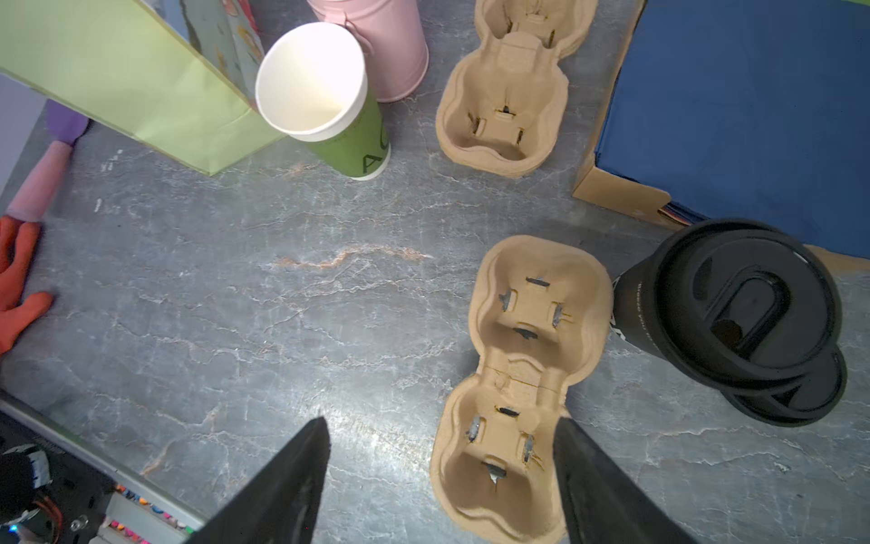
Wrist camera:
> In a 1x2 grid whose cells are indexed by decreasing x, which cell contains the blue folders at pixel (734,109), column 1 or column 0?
Column 0.
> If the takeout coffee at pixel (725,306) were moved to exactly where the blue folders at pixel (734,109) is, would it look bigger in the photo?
No.
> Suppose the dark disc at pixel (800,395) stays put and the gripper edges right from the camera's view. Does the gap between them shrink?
Yes.
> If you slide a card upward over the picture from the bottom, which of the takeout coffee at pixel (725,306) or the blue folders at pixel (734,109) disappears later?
The blue folders.
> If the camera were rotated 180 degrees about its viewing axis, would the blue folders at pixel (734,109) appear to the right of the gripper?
No.
